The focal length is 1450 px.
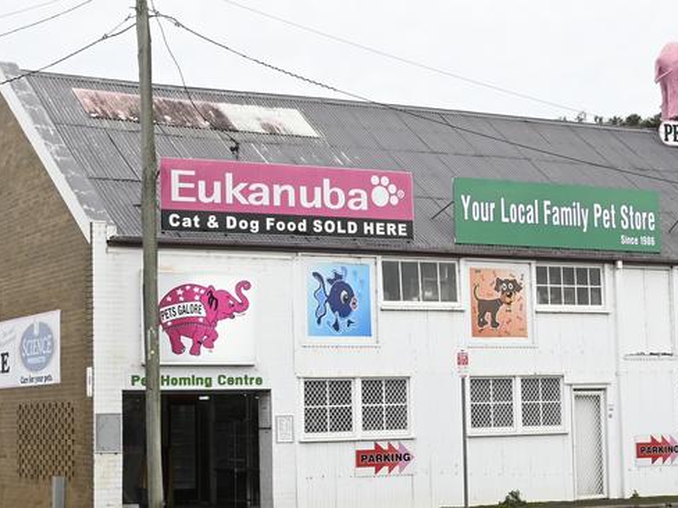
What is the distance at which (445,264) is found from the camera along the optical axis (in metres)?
28.2

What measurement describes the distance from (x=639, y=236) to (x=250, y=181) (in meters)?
9.05

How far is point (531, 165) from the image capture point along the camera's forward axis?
33015 mm

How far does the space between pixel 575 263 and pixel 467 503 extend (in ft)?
20.1

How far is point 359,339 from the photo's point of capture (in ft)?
88.6

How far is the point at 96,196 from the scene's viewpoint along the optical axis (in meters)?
25.4

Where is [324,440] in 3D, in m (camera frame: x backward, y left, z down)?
(-26.28, 0.26, 3.40)

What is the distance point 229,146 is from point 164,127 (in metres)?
1.36

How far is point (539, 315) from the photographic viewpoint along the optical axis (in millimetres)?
29117

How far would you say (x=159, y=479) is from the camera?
2124 cm

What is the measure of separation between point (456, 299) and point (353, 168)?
3.29 m

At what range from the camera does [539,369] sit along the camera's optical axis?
95.0 feet

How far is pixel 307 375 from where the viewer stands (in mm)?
26354

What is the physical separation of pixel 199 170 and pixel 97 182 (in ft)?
6.80

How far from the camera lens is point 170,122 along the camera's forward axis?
96.4 ft

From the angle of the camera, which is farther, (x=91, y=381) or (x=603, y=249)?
(x=603, y=249)

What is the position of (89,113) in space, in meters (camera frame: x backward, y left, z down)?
(-28.63, 4.91, -2.78)

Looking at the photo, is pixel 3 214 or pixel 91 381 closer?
pixel 91 381

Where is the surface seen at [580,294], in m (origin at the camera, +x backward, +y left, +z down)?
(-29.70, -4.97, 0.85)

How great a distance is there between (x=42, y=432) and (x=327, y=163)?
807 cm
